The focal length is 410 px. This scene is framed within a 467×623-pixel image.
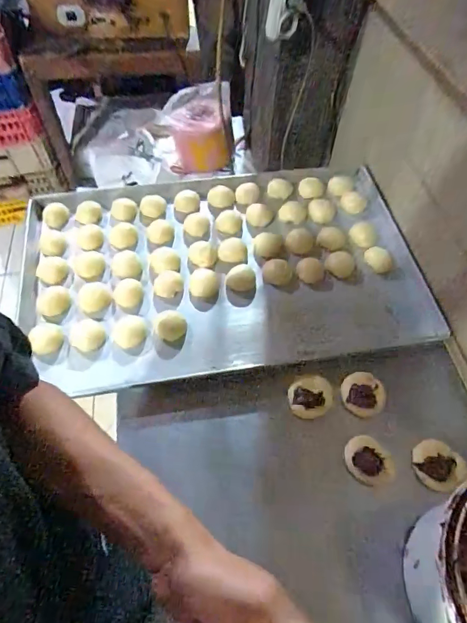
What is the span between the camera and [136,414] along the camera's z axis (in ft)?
2.092

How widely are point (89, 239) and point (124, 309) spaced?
18.8 cm

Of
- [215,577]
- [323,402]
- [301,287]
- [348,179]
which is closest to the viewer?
[215,577]

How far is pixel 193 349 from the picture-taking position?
69.6 cm

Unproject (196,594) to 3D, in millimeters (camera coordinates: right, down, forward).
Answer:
(-23, 176, 252)

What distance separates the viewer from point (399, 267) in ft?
2.607

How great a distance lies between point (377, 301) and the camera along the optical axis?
2.465 ft

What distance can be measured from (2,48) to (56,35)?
0.215 metres

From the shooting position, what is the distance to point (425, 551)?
0.518m

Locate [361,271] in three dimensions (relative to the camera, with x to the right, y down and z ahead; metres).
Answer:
(0.249, -0.078, 0.787)

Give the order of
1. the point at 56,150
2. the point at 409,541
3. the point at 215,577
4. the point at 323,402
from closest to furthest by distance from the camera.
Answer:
the point at 215,577, the point at 409,541, the point at 323,402, the point at 56,150

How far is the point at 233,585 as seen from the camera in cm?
24.4

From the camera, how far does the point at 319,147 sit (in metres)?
1.155

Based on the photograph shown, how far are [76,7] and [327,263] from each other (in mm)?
1310

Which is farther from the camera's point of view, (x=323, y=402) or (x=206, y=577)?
(x=323, y=402)

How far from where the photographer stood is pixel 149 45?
147.9 cm

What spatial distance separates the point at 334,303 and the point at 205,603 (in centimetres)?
57.8

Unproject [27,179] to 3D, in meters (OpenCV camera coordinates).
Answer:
(-0.923, -0.589, 1.817)

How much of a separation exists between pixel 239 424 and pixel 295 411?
9.2 cm

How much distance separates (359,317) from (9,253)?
1857 mm

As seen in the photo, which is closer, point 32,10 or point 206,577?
point 206,577

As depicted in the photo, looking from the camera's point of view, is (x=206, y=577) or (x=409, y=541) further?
(x=409, y=541)

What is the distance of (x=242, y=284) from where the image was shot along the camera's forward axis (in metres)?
0.767
